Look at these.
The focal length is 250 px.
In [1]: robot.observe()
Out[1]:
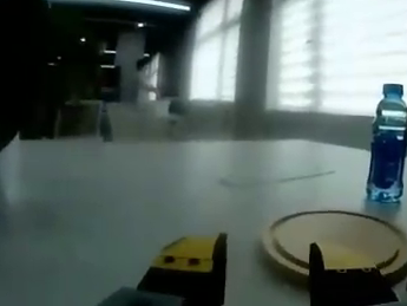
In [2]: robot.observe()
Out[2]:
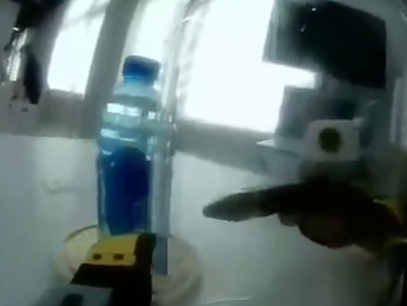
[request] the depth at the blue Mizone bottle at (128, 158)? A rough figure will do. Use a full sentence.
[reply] The distance between the lens and the blue Mizone bottle at (128, 158) is 0.2 m.
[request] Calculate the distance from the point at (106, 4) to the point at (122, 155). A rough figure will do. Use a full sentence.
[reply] The point at (106, 4) and the point at (122, 155) sit about 3.2 m from each other.
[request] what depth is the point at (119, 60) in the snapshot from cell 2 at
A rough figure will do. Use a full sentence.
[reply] The distance between the camera and the point at (119, 60) in the snapshot from cell 2 comes out to 2.3 m.
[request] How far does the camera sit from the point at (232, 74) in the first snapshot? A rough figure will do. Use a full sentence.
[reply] Measured from the camera, the point at (232, 74) in the first snapshot is 3.0 m away.
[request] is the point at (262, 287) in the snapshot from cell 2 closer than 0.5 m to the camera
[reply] Yes
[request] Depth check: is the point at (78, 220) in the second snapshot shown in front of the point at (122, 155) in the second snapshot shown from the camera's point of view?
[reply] No
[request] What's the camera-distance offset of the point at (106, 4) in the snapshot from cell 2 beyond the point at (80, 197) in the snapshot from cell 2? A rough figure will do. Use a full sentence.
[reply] Taking the point at (80, 197) in the snapshot from cell 2 as the reference, the point at (106, 4) in the snapshot from cell 2 is farther away by 2.1 m.
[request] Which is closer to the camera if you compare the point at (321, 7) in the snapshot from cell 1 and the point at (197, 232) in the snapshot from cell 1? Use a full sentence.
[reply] Checking the point at (321, 7) in the snapshot from cell 1 against the point at (197, 232) in the snapshot from cell 1, the one with less depth is the point at (197, 232) in the snapshot from cell 1.
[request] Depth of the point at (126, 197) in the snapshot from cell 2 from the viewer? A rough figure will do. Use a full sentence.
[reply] The point at (126, 197) in the snapshot from cell 2 appears at a camera distance of 0.2 m.
